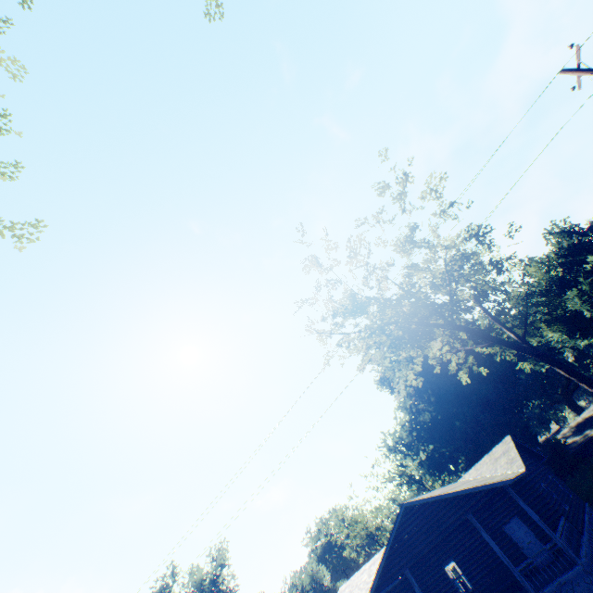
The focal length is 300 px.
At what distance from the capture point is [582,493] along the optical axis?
2909cm

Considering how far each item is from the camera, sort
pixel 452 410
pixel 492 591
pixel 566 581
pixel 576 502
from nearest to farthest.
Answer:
pixel 566 581 → pixel 492 591 → pixel 576 502 → pixel 452 410

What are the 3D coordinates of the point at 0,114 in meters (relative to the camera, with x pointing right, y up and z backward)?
(-6.40, 3.94, -6.41)

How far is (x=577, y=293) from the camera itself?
4628cm

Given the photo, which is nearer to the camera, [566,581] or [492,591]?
[566,581]

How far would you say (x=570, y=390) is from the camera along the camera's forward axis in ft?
226

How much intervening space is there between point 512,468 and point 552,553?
415 cm

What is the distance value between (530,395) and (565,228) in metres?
40.6

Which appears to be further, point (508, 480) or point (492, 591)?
point (492, 591)

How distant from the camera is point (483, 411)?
122ft

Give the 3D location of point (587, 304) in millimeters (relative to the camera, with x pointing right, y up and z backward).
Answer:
(40019, -1082, -40719)

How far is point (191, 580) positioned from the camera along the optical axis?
6944 cm

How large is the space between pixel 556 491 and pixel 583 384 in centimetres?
1177

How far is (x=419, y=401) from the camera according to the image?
3531cm

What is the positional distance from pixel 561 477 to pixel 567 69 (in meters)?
41.7

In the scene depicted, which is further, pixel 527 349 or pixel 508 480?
pixel 527 349

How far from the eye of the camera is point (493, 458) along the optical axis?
22125 mm

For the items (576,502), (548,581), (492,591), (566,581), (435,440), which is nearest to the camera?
(566,581)

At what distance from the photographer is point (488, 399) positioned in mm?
36125

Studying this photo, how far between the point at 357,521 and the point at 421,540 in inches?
2411

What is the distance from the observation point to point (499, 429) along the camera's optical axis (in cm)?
3906

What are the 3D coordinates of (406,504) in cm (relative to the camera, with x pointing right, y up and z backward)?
(634, -1201, -1712)

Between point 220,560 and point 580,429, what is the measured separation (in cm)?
7716
